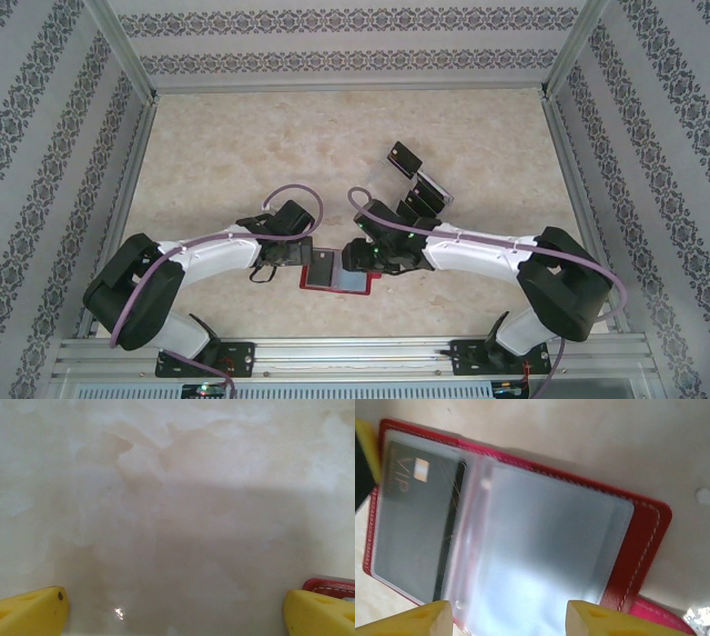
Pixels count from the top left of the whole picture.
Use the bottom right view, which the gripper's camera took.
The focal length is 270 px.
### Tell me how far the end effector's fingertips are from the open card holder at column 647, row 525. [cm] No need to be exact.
about 6 cm

